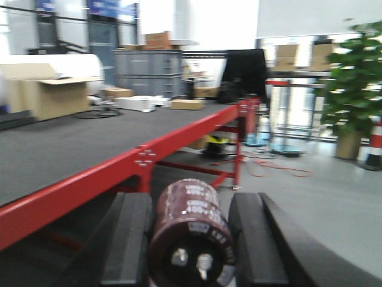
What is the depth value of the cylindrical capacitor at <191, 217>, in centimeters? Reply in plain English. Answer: Looking through the camera, the cylindrical capacitor at <191, 217> is about 10.3 cm away.
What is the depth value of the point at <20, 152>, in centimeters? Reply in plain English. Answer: Looking through the camera, the point at <20, 152> is about 126.9 cm away.
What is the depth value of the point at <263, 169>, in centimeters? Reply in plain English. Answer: Looking through the camera, the point at <263, 169> is about 283.5 cm away.
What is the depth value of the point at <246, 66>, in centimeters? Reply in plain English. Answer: Looking through the camera, the point at <246, 66> is about 255.4 cm away.
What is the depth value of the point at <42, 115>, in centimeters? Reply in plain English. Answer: Looking through the camera, the point at <42, 115> is about 183.0 cm away.
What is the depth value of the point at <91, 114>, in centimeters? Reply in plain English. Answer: Looking through the camera, the point at <91, 114> is about 206.3 cm away.
